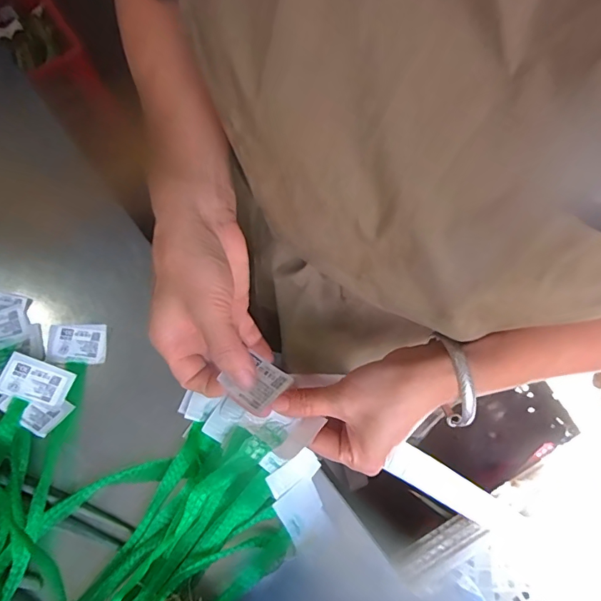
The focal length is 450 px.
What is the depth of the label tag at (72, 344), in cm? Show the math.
Edges: (46, 344), (106, 344)
Real size ≈ 6.1 cm
Size in the image = 106 - 46 = 60 px
Depth = focal length * real size / size in the image = 450 * 6.1 / 60 = 45.8 cm
